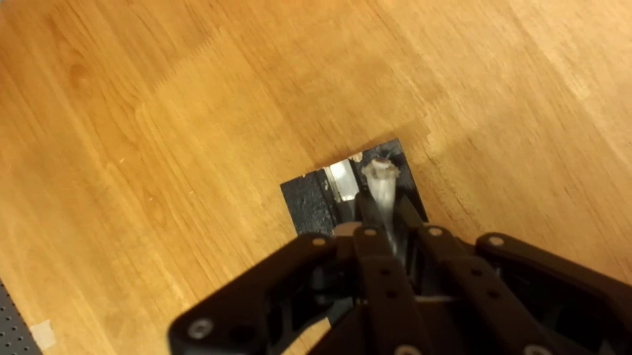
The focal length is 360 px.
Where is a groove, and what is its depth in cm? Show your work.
Location: (345, 181)
Endpoints: (336, 163), (349, 200)
Size in the image = √((349 - 336)² + (200 - 163)²) = 39 px
Physical size ≈ 2.1 cm
Distance = focal length × physical size / size in the image = 360 × 2.1 / 39 = 19.4 cm
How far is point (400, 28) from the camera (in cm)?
23.2
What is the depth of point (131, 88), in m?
0.283
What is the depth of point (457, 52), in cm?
22.5
